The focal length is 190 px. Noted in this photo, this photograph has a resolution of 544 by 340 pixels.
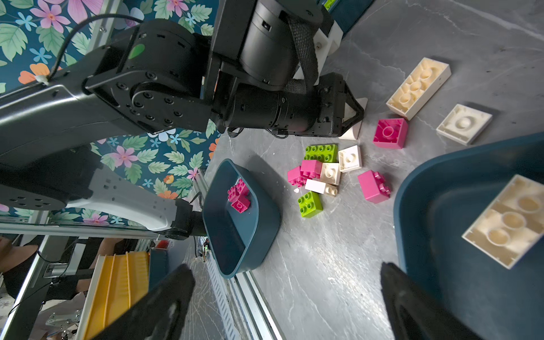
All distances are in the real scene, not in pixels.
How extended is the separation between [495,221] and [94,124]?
0.35 metres

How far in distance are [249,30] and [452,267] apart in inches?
10.54

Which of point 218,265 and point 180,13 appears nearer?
point 218,265

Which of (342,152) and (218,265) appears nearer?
(342,152)

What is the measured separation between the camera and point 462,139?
197 mm

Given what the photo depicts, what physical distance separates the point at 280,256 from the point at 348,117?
257 millimetres

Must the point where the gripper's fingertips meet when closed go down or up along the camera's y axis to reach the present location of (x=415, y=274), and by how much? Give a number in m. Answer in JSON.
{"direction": "down", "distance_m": 0.039}

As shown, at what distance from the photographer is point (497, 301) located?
0.16 meters

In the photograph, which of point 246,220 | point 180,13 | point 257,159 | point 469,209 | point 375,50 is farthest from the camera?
point 180,13

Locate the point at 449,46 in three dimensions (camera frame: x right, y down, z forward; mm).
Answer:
(207, -139, 238)

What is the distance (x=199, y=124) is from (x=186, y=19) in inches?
26.69

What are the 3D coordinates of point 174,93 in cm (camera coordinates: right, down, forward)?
(-8.4, -5.0, 14.5)

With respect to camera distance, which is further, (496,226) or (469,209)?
(469,209)

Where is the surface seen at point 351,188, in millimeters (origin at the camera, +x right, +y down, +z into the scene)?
(101, 34, 285)

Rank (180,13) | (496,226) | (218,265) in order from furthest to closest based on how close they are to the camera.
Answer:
(180,13), (218,265), (496,226)

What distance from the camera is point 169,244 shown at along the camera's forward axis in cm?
81.4

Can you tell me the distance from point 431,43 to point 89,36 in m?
0.81

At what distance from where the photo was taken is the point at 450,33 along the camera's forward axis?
0.24m

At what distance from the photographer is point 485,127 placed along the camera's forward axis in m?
0.20

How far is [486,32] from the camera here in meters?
0.21

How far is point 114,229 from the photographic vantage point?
2.335 ft

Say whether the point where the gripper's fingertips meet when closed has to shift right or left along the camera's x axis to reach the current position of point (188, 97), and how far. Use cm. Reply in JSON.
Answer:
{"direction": "left", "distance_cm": 7.4}

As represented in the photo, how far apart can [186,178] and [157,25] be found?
0.76 metres

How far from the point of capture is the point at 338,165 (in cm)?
29.7

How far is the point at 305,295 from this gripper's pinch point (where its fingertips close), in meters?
0.25

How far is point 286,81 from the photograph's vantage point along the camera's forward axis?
0.16 metres

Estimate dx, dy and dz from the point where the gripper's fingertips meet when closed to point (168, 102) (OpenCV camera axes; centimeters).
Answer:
(-8.9, -9.5, 5.4)
